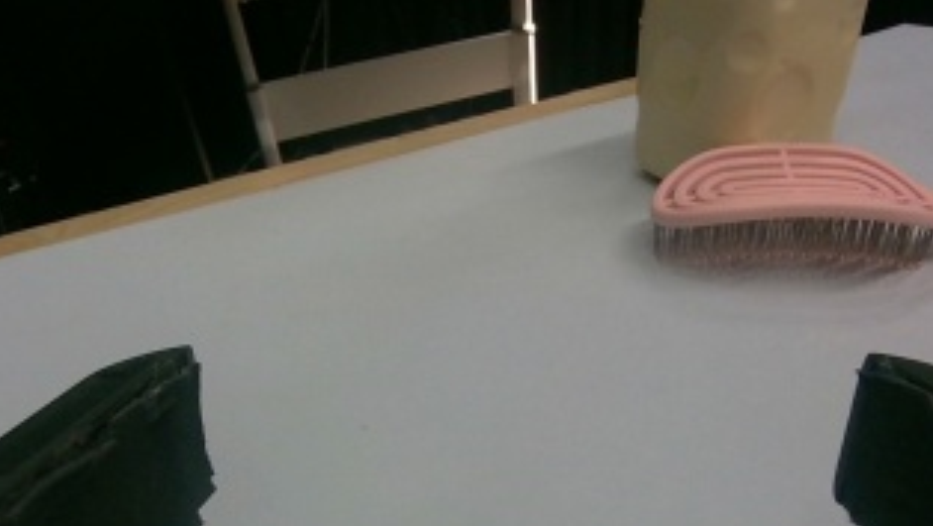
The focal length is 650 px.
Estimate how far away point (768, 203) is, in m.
0.27
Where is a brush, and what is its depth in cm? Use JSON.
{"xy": [774, 203], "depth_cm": 26.6}
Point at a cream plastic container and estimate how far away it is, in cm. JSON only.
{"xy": [747, 54], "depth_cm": 28.6}
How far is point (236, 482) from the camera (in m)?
0.21
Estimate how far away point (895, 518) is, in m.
0.08
